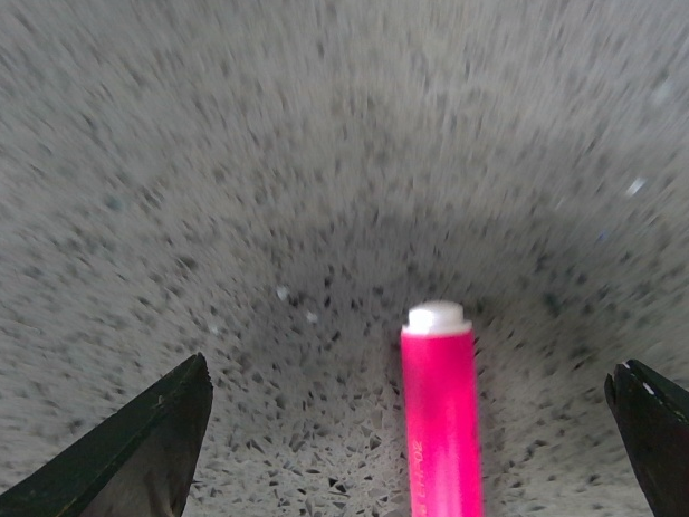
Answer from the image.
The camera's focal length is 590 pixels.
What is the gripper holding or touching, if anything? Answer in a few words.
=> Nothing that can be seen
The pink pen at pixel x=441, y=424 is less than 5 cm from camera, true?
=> no
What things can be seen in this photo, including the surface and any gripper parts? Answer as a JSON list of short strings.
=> ["pink stick-shaped object with a white end, like a pen or marker", "speckled grey surface", "two dark gripper fingers"]
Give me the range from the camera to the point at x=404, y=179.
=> 11.9 cm
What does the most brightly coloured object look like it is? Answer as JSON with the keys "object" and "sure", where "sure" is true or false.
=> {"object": "pen or marker", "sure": false}
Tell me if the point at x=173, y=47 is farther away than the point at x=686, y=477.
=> yes
